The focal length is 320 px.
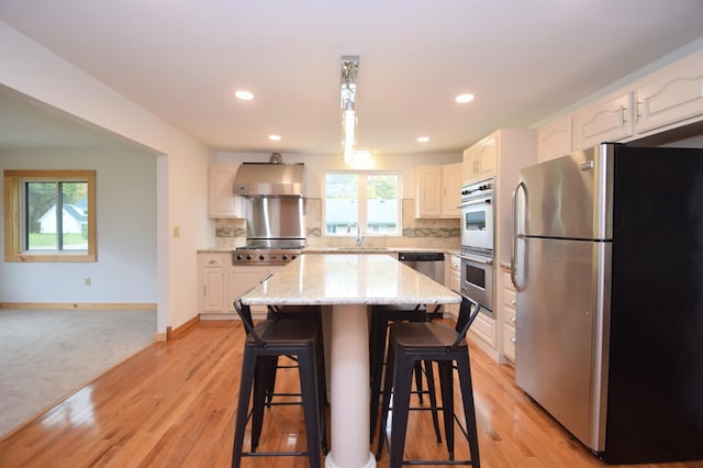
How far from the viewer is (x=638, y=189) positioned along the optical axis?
1.56 meters

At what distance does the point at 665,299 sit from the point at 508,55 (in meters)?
1.56

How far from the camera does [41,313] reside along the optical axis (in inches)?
167

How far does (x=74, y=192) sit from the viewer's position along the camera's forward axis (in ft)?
14.9

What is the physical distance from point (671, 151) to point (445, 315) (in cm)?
303

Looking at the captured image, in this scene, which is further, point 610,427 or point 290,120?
point 290,120

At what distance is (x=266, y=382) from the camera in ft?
5.55

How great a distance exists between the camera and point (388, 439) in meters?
1.59

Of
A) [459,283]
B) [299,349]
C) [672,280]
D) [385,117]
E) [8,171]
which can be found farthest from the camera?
[8,171]

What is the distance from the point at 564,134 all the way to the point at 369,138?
200cm

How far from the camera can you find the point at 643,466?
160 centimetres

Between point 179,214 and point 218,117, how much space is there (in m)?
1.18

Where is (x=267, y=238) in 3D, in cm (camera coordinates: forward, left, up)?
(446, 116, -7)

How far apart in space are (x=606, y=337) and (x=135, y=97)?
140 inches

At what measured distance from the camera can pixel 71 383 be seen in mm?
2393

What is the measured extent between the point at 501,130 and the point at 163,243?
11.1 feet

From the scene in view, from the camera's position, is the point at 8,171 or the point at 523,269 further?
the point at 8,171

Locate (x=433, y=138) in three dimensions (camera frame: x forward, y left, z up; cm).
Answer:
(381, -97, 113)

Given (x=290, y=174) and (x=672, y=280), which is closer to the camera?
(x=672, y=280)

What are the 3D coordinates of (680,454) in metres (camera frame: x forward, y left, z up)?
(1.61, -1.65, -1.10)

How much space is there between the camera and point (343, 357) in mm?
1407

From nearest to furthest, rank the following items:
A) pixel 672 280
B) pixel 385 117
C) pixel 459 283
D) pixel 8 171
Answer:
1. pixel 672 280
2. pixel 385 117
3. pixel 459 283
4. pixel 8 171

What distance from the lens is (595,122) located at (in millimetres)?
2107
